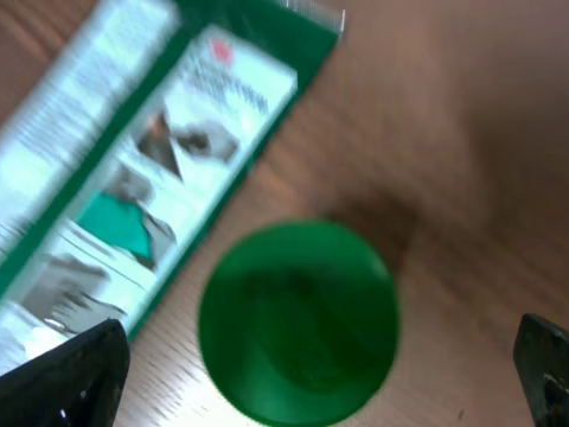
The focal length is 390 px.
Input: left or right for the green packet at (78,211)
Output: left
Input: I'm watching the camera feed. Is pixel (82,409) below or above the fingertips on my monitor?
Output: below
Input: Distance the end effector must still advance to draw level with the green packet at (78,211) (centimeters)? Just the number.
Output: 11.1
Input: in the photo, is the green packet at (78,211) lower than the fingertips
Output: no
